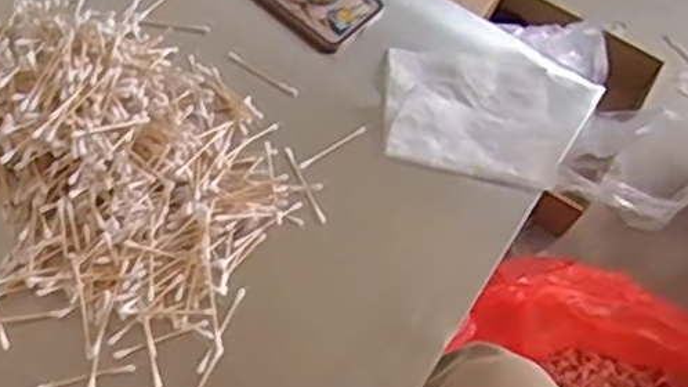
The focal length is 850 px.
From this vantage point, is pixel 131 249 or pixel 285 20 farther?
pixel 285 20

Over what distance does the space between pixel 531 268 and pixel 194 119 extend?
0.61 metres

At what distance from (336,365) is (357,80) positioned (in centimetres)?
24.6

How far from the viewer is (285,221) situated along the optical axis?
2.166ft

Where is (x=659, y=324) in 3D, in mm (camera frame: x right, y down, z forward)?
(359, 149, 1043)

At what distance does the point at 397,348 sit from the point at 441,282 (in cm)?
6.5

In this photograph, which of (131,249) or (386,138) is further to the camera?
(386,138)

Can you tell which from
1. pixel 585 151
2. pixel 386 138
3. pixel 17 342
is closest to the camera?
pixel 17 342

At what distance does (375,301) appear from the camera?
0.66 metres

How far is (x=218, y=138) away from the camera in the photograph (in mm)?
671

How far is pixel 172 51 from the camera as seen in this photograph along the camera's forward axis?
0.70 m

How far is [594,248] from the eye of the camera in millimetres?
1255

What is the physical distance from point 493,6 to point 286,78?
27.55 inches

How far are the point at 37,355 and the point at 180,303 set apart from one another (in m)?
0.11

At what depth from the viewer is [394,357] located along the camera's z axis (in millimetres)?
652

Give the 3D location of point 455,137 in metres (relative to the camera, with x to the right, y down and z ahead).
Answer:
(0.091, -0.047, 0.726)

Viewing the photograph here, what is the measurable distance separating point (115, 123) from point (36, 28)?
10.6cm

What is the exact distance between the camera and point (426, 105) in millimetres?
723

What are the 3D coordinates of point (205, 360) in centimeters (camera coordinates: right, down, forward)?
(-9.9, 11.8, 60.0)

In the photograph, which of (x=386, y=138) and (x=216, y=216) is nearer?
(x=216, y=216)

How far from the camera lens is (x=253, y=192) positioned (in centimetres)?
65.6

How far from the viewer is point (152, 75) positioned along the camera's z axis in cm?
64.7

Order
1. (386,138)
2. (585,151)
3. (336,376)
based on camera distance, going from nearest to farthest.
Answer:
(336,376), (386,138), (585,151)
